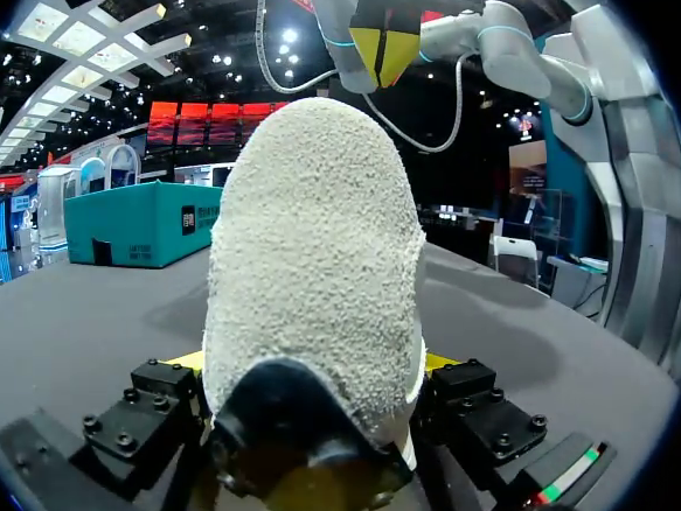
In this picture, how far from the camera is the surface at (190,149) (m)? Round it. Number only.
4.20

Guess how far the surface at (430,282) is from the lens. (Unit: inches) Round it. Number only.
13

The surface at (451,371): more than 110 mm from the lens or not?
No

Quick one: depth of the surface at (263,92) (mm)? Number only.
4325

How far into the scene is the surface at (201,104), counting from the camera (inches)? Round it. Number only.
159

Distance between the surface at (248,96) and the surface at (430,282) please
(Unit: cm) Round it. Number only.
566

